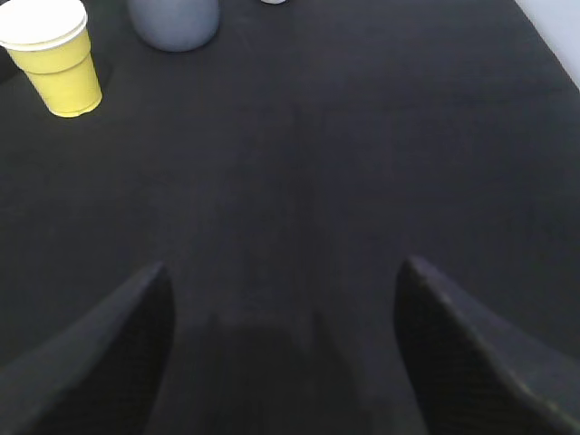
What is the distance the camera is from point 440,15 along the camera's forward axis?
1.436 feet

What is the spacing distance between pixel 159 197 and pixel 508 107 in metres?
0.284

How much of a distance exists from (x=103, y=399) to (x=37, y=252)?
0.830 feet

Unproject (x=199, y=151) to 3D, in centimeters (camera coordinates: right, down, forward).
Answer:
(-7.0, -3.7, 33.7)

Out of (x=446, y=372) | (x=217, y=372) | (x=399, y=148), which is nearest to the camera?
(x=446, y=372)

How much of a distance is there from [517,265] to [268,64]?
25.5cm

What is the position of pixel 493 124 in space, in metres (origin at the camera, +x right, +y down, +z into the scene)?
(0.159, -0.060, 0.353)

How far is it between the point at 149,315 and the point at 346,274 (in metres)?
0.199

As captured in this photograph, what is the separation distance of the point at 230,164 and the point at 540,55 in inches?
11.65

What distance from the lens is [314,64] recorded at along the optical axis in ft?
1.297

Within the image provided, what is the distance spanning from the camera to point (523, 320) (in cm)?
26.3

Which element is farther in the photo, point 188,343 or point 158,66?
point 158,66

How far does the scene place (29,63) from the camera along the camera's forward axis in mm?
317

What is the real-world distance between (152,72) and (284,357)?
0.270m

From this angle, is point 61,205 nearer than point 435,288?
No

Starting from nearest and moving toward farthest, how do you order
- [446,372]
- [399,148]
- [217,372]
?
[446,372] → [217,372] → [399,148]

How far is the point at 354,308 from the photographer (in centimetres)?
26.6

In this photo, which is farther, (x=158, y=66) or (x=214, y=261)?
(x=158, y=66)

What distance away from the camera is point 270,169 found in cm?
32.8

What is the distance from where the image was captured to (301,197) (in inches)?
12.32

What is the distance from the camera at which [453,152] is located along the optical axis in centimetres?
33.6

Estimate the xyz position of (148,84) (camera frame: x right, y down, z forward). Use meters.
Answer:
(-0.123, -0.099, 0.381)

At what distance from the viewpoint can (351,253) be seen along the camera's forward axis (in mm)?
288
